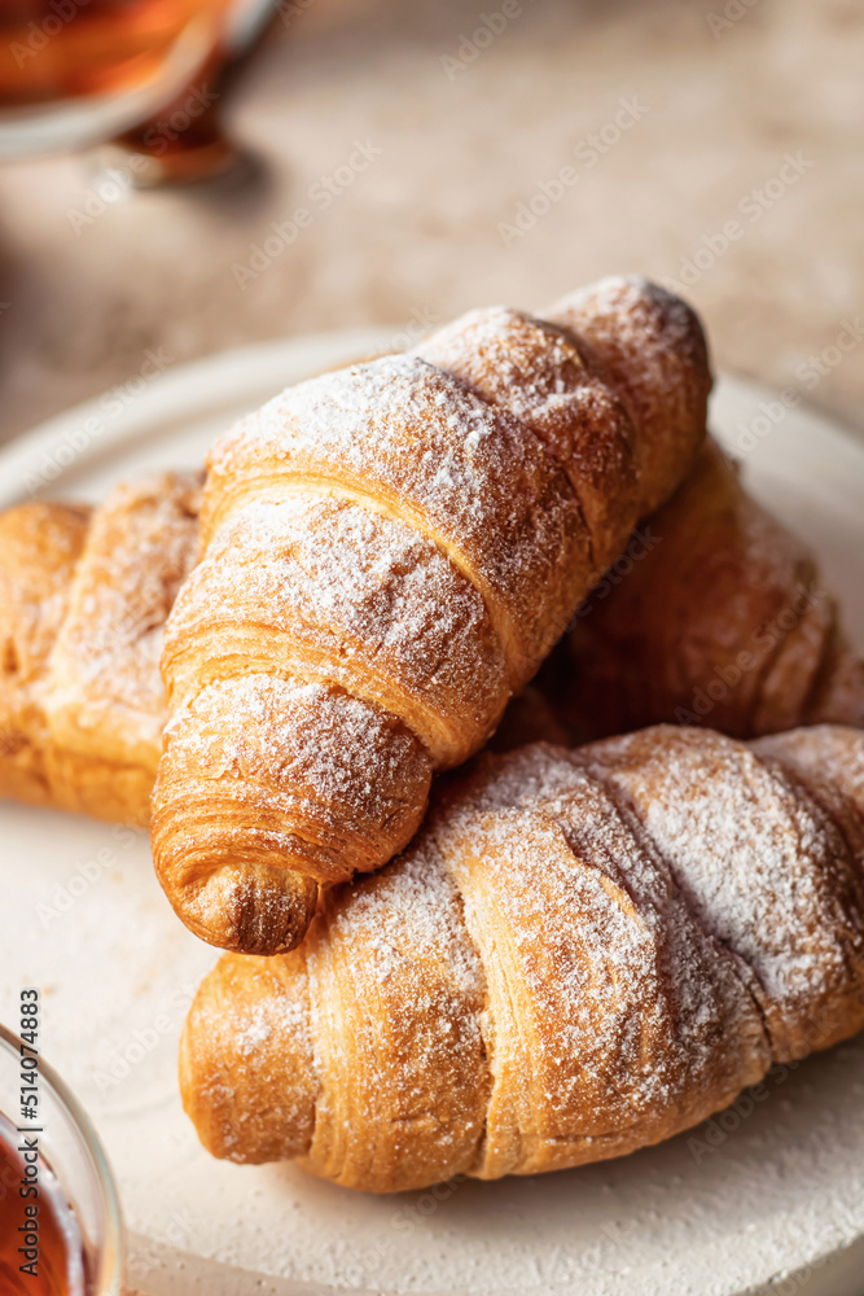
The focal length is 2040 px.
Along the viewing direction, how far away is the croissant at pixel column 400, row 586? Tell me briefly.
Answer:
Roughly 11.8 inches.
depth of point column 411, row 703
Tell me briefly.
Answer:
It's roughly 11.8 inches from the lens.
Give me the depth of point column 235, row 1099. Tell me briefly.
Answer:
The depth is 11.8 inches.
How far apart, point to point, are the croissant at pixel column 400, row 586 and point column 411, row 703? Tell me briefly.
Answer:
roughly 0.7 inches
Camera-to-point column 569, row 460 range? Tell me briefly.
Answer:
It's roughly 12.4 inches from the lens.
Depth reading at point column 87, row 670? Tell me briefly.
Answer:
Depth: 13.3 inches.
